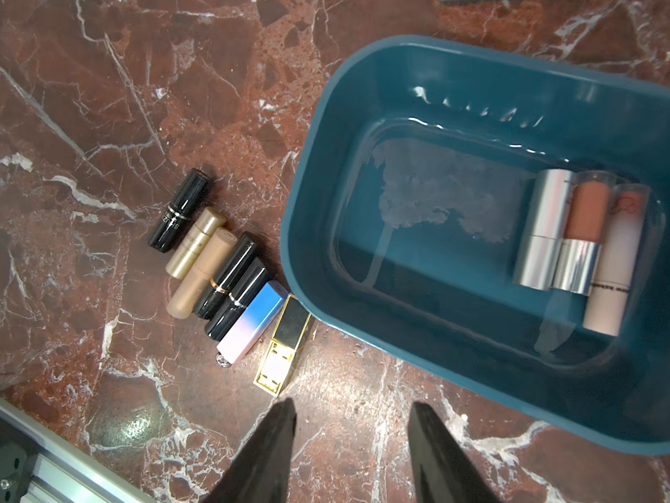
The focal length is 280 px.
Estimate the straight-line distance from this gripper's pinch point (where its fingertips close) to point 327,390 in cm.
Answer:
15.4

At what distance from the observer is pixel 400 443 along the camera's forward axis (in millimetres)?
222

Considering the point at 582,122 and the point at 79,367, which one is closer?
the point at 582,122

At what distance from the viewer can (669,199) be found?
16.9 cm

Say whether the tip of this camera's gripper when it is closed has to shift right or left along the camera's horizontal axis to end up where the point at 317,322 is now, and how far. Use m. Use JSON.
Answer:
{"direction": "left", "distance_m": 0.020}

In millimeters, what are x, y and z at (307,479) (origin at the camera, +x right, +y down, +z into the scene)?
(-22, 180, 240)

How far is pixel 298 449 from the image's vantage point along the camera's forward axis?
24.3 cm

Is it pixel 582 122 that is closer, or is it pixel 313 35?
pixel 582 122

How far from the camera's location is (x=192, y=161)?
273 mm

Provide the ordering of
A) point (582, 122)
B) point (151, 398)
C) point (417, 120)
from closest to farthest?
point (582, 122), point (417, 120), point (151, 398)

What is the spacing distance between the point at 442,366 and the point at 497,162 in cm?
14.4

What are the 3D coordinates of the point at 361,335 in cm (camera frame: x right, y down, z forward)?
(1.5, 4.6, 16.4)

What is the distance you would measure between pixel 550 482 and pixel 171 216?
1.165 ft

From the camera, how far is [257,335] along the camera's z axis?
0.779ft

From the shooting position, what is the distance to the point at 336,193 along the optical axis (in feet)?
0.745

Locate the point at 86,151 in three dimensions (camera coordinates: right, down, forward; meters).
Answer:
(-0.255, -0.096, 0.303)

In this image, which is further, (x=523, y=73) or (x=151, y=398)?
(x=151, y=398)

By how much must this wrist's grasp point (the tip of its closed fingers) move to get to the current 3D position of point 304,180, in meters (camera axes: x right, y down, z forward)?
(-0.024, -0.092, 0.082)

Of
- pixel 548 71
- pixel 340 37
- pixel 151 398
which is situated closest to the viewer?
pixel 548 71

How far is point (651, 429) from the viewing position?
0.445 ft

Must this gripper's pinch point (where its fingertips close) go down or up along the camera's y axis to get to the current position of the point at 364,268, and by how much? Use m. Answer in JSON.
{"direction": "up", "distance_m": 0.038}

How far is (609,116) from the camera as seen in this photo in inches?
5.93

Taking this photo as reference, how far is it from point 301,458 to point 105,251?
0.266 meters

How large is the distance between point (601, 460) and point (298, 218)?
262mm

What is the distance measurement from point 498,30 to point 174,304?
334 millimetres

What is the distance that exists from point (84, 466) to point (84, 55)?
0.391 metres

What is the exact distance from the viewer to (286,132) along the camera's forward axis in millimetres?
249
